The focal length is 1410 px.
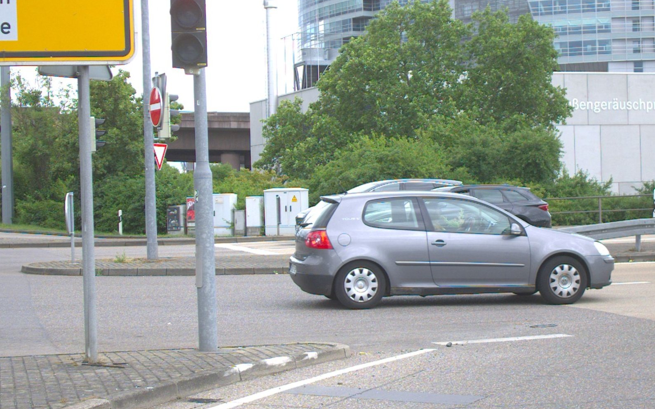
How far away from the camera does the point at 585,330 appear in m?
15.2

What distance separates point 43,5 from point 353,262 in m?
7.08

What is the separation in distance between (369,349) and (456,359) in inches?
45.2

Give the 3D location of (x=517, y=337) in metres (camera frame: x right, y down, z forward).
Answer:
(1.95, 1.35, 14.49)

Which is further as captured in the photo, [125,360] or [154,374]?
[125,360]

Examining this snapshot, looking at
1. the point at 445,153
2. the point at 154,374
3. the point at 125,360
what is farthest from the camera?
the point at 445,153

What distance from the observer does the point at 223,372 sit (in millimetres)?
10576

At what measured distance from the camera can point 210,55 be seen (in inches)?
466

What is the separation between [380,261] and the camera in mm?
17269

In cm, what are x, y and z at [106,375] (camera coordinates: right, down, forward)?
(-166, 128, 1062)

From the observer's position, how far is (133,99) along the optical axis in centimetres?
5764

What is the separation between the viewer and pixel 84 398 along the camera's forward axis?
922 cm

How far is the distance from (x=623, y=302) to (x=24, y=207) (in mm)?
50315

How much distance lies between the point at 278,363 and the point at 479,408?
2235 millimetres

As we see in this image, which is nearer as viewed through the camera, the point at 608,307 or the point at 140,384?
the point at 140,384

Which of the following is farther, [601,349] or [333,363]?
[601,349]

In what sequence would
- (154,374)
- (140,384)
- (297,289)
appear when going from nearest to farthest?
(140,384)
(154,374)
(297,289)

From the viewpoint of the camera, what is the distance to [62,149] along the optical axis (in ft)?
208

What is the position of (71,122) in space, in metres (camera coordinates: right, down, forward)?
(-11.00, -3.47, 60.42)

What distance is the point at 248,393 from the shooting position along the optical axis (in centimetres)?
1029

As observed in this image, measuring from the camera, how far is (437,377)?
11.3 m

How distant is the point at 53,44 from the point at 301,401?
3.46 m

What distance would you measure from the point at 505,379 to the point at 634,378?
1.02m
